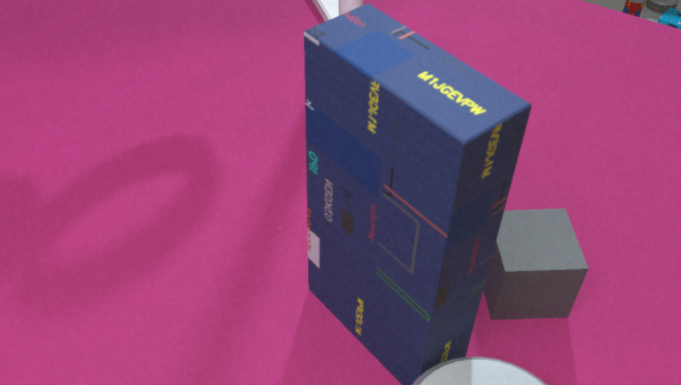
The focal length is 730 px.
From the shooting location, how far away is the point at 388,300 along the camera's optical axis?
360 mm

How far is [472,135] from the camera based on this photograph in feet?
0.859

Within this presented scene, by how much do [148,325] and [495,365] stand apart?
196 mm

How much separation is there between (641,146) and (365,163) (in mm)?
301

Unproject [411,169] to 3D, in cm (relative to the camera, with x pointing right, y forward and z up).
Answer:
(2.8, 29.3, 0.9)

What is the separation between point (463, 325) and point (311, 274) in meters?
0.098

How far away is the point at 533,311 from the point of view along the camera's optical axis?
0.421m

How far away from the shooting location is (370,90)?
0.954ft

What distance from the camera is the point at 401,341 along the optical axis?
14.50 inches

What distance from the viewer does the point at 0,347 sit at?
403mm

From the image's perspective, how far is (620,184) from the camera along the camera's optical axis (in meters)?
0.508

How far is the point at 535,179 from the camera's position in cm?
51.0

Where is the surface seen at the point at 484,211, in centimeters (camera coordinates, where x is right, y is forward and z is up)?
(6.0, 30.4, -0.8)

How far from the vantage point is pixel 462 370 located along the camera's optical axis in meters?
0.360

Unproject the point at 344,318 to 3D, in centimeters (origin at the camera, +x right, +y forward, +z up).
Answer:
(0.2, 41.3, -7.2)

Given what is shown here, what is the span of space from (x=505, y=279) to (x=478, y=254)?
0.080 meters
